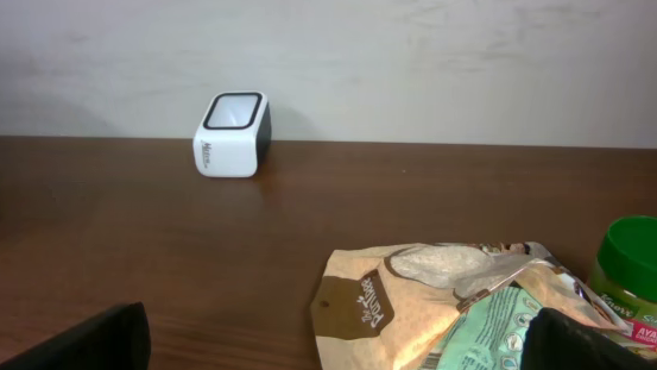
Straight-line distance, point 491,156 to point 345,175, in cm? 21.9 centimeters
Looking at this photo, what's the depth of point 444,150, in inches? 23.3 inches
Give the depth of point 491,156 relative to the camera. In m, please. 0.563 meters
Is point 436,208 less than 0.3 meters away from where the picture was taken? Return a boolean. false
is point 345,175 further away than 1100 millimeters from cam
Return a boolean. false
